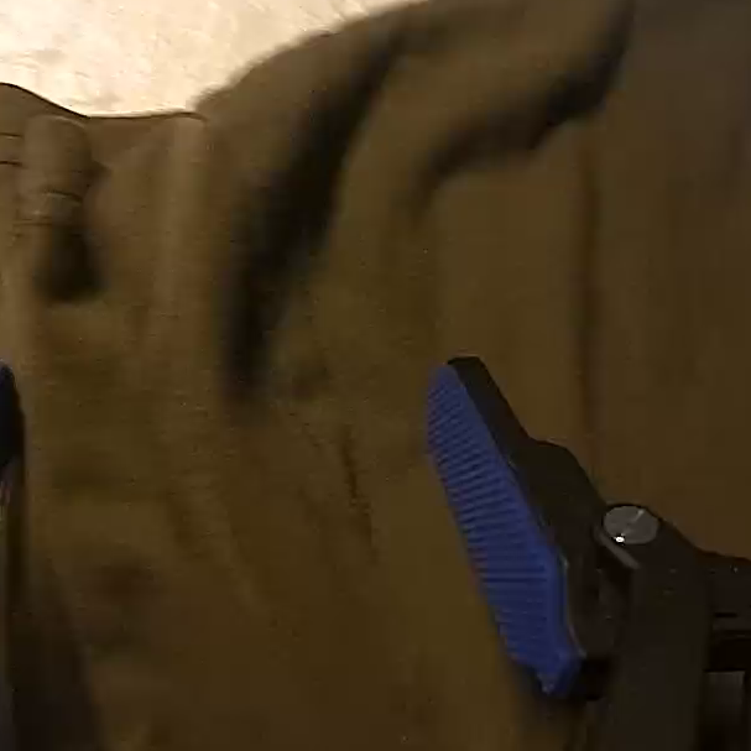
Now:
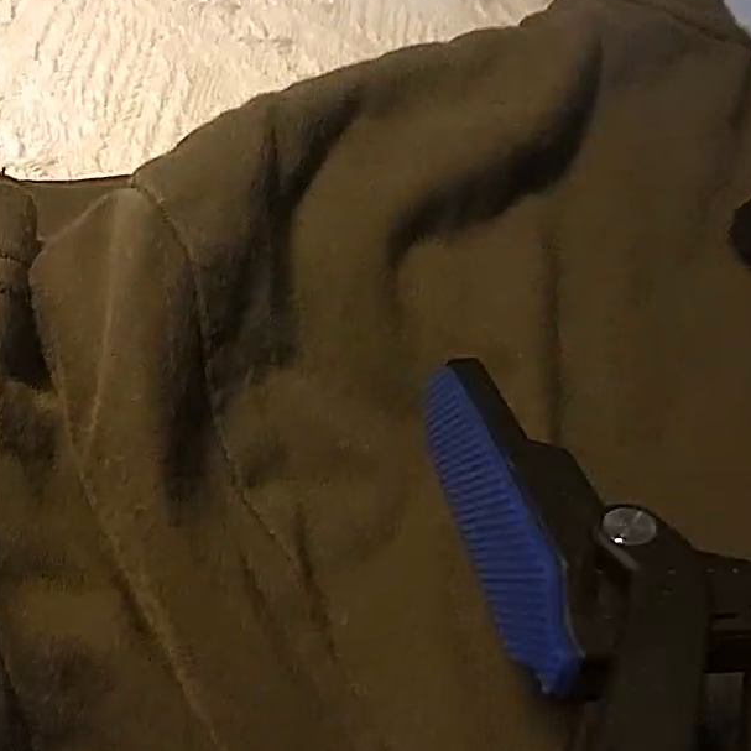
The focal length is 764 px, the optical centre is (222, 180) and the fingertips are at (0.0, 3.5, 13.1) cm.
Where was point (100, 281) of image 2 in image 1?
[158, 204]
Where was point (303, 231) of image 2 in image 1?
[351, 159]
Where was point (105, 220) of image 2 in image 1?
[162, 148]
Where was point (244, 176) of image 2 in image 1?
[294, 107]
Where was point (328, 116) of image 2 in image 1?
[373, 54]
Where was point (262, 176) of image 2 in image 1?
[312, 107]
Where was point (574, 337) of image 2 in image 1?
[609, 264]
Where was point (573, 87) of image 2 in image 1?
[607, 28]
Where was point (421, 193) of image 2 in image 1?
[462, 124]
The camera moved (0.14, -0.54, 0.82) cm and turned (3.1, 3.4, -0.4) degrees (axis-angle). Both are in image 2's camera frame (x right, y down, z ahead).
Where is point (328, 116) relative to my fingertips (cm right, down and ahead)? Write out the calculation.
In image 1: (373, 54)
Lens distortion: too large to triangulate
Estimated depth: about 14.3 cm
Right of the camera = (x - centre x) * depth / focal length = (328 - 222) * 14.3 / 764 = 2.0 cm
Down from the camera = (y - centre y) * depth / focal length = (116 - 180) * 14.3 / 764 = -1.2 cm
Offset = (right, down, depth) - fingertips = (2.0, -1.2, 14.3) - (0.0, 3.5, 13.1) = (2.0, -4.7, 1.2) cm
Would closing now pinch that exact spot? no
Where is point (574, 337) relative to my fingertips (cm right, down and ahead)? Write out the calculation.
In image 1: (609, 264)
Lens distortion: too large to triangulate
Estimated depth: about 13.8 cm
Right of the camera: about 7.0 cm
Down from the camera: about 3.1 cm
Offset = (right, down, depth) - fingertips = (7.0, 3.1, 13.8) - (0.0, 3.5, 13.1) = (7.0, -0.4, 0.7) cm
Would closing now pinch that exact spot? no
